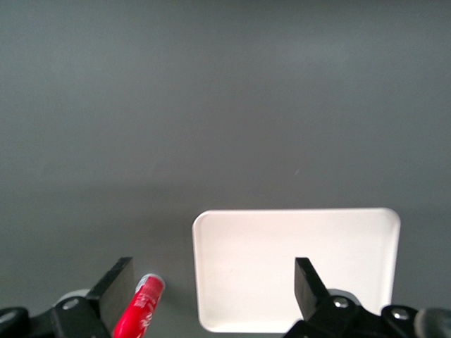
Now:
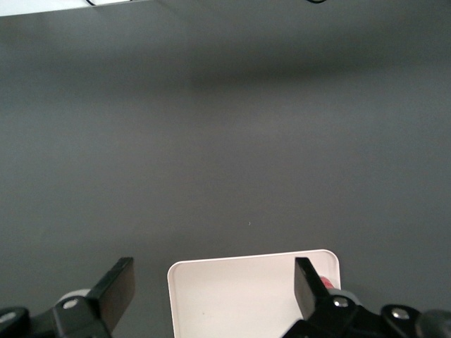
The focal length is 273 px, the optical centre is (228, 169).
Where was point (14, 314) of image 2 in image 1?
on the gripper
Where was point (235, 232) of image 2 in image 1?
[278, 181]
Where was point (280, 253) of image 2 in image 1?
[328, 209]
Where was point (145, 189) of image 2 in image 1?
[170, 121]
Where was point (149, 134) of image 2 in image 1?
[179, 48]
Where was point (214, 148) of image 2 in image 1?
[262, 73]
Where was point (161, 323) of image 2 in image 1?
[183, 277]
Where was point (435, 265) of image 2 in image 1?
out of view
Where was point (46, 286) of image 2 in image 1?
[51, 229]
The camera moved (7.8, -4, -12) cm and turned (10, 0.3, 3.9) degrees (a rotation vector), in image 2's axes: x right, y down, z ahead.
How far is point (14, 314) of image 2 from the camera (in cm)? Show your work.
Same point in image 1: it moves with the camera, so can't triangulate
Depth ≈ 9.5 cm
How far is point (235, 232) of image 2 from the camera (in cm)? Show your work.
Same point in image 1: (278, 181)
Lens distortion: small
With the camera's turn undone = (278, 181) rotated by (-10, -0.3, -3.9) degrees = (280, 226)
Disparity in x = 280 - 235 = 45 px
Pixels from centre = 280 - 228 = 52 px
Depth = (focal length · move right - pixels from centre · move ahead) / disparity = (273 · 7.8 - 52 · (-12)) / 45 = (2129.4 - (-624)) / 45 = 2753.4 / 45 = 61.2 cm
